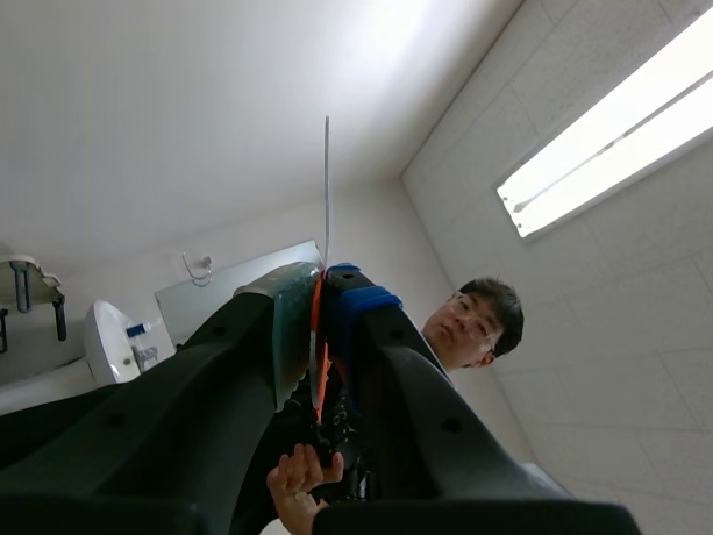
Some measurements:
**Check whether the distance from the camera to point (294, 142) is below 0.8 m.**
Nope

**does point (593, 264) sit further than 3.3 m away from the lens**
Nope

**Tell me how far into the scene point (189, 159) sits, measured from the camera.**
1.76 m

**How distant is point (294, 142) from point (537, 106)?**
0.97 m

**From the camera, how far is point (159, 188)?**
1.89 m

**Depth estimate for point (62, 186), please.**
1.62 m

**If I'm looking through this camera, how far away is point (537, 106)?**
1.65 m

